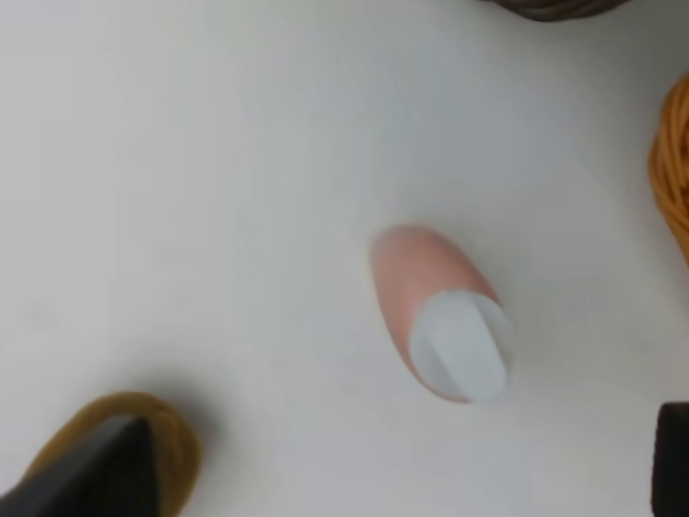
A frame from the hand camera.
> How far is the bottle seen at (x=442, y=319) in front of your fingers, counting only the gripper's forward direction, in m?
0.082 meters
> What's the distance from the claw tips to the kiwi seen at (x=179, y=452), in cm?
16.5 centimeters
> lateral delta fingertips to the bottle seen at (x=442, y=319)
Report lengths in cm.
Right: 1.4 centimeters
